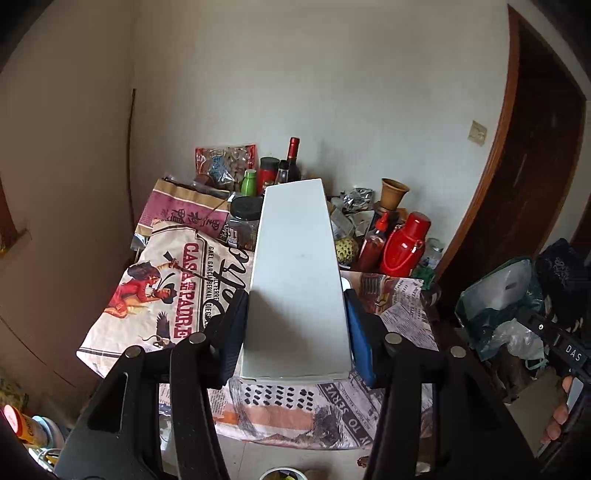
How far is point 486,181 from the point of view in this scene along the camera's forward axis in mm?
698

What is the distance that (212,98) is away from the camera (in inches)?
26.28

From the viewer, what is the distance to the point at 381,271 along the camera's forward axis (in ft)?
1.991

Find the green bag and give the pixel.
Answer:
(499, 295)

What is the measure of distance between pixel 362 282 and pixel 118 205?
1041 millimetres

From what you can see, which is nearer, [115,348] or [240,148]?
[115,348]

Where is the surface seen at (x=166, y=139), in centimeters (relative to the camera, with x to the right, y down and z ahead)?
(-52.6, -40.1, 75.5)

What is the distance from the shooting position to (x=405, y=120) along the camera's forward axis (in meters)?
0.656

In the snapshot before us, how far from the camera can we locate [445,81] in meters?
0.533

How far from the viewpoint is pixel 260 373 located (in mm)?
90

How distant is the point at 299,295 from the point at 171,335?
15.31 inches

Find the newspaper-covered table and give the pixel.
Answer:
(177, 288)

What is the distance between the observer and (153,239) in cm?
50.1

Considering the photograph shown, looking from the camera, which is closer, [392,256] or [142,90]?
[392,256]

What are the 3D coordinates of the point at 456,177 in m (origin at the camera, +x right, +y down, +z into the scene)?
(0.656, -0.245, 0.737)

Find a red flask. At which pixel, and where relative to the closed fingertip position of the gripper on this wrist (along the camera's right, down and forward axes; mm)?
[403, 244], offset (276, -18, 409)

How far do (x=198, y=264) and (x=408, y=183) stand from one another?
2.555 feet

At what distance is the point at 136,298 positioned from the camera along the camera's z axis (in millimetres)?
405

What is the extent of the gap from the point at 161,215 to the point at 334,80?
2.247 ft

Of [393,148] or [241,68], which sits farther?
[393,148]

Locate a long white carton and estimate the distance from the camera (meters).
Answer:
[296,277], 0.122 meters
